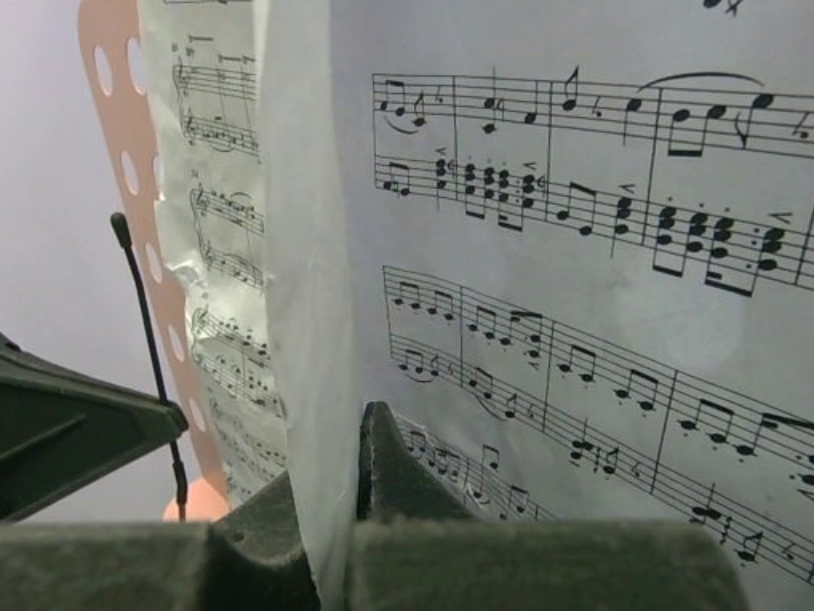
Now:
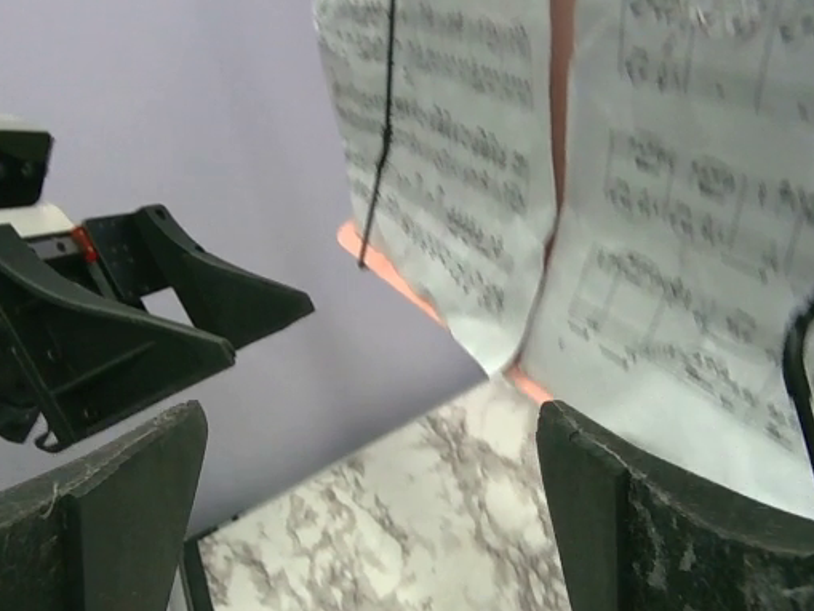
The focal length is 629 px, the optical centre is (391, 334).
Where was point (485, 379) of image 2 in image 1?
hidden
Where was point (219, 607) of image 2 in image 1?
out of view
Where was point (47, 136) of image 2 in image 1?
out of view
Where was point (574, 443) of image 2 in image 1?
on the gripper
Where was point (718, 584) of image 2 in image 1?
on the gripper
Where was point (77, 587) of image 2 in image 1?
on the gripper
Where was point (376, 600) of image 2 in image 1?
out of view
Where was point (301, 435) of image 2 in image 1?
out of view
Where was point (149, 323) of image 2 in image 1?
moved
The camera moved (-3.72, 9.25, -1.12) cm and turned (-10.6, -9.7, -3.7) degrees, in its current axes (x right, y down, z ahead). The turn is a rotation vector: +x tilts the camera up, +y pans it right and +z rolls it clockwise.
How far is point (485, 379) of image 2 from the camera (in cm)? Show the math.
In image 1: hidden, so can't triangulate
Depth ~ 93.7 cm
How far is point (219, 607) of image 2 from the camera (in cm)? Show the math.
In image 1: out of view, so can't triangulate
Depth ~ 72.6 cm
